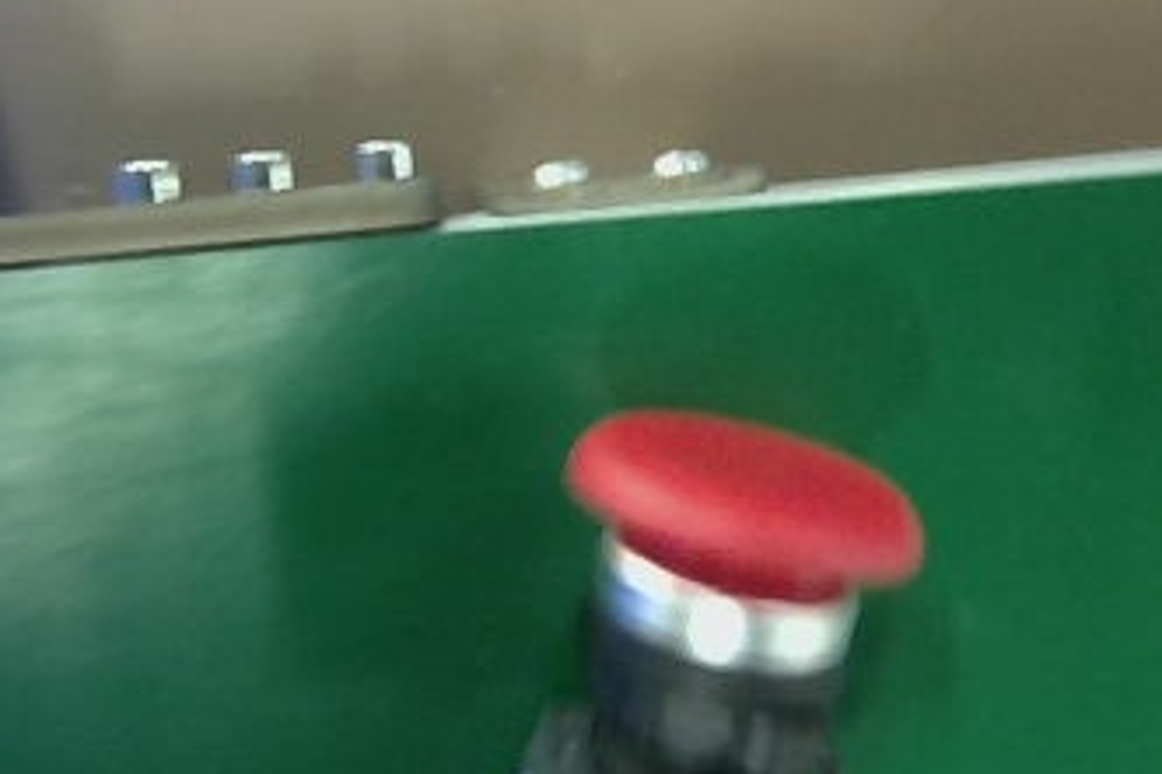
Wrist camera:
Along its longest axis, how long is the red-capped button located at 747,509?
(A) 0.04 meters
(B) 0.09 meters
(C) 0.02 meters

A

